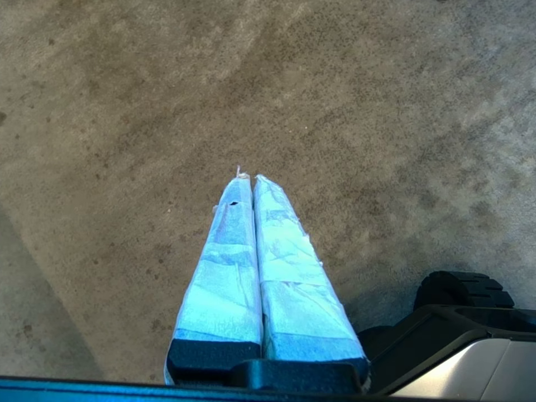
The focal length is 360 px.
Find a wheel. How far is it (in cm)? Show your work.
Location: (448, 288)
Endpoints: (418, 290), (502, 288)
Size in pixels = √((502 - 418)² + (290 - 288)²) = 84 px
Physical size ≈ 11.3 cm
Depth = focal length · physical size / size in pixels = 360 · 11.3 / 84 = 48.4 cm
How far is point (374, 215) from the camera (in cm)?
54.9
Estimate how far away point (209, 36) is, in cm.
52.4
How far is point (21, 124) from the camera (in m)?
0.54
